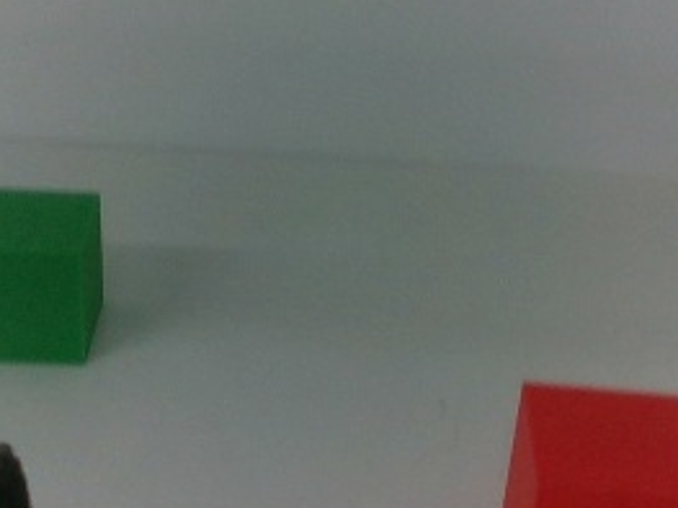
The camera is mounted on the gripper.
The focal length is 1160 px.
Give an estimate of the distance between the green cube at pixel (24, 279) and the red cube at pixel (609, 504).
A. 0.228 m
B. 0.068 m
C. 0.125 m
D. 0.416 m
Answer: A
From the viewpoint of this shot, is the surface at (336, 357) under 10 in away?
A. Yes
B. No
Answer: B
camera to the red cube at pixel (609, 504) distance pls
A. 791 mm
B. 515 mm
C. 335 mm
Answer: C
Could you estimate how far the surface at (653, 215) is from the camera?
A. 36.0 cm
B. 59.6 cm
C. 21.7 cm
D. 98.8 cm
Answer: B
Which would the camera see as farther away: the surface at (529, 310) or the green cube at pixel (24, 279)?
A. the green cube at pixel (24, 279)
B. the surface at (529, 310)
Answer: B
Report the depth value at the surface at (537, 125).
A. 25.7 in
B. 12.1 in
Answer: A
